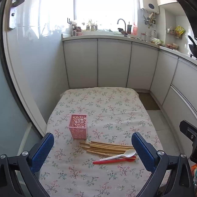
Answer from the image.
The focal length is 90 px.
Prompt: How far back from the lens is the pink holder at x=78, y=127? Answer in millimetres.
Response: 352 mm

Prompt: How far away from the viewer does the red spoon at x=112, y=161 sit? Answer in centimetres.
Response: 32.6 cm

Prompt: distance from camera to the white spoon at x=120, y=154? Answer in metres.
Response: 0.338 m

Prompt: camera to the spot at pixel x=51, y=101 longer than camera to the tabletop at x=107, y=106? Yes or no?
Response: yes

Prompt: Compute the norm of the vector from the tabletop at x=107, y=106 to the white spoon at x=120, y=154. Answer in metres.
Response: 0.340 m

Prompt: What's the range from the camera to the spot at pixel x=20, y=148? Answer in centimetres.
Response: 21.4 cm

